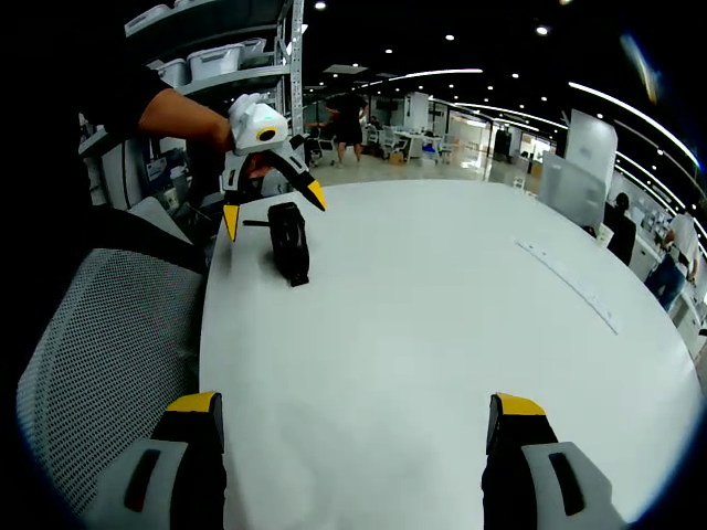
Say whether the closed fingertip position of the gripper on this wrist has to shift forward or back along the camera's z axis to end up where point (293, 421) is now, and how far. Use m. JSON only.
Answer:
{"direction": "forward", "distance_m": 0.037}

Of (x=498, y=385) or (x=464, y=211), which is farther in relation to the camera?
(x=464, y=211)

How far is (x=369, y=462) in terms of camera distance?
0.139m

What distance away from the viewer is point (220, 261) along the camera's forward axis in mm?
336

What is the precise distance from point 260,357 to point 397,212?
14.74 inches

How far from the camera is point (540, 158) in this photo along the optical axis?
11.517 feet

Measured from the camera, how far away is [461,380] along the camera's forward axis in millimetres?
191

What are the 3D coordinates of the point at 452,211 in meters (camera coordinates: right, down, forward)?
(0.219, -0.157, 0.485)

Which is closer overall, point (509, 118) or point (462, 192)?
point (462, 192)

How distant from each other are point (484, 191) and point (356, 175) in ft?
9.602

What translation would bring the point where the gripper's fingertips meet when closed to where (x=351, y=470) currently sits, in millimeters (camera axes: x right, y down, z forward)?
(-7, 81, 7)

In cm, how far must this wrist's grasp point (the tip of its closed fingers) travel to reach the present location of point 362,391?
7.1

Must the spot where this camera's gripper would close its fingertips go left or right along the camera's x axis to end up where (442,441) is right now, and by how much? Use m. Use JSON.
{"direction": "right", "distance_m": 0.066}

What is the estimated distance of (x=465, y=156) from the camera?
175.31 inches

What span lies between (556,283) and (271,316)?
45.3 centimetres

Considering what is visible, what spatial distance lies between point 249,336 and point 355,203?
0.365m

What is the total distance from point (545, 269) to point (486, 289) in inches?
6.91

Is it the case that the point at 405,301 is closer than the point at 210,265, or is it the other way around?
the point at 405,301

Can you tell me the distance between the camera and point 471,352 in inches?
8.43

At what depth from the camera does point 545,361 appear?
0.194 metres

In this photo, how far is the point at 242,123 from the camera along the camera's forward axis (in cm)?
22.2

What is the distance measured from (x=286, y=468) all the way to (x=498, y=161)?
6.090m

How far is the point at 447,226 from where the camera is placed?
420 millimetres

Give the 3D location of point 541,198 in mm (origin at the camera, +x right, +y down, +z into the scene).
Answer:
(826, -366, 750)

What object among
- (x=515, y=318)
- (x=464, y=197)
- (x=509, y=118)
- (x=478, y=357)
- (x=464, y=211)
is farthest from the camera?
(x=509, y=118)

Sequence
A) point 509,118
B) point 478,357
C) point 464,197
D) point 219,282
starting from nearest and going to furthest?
point 478,357, point 219,282, point 464,197, point 509,118

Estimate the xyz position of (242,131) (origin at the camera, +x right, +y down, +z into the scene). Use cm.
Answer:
(-14.2, -18.6, 22.4)
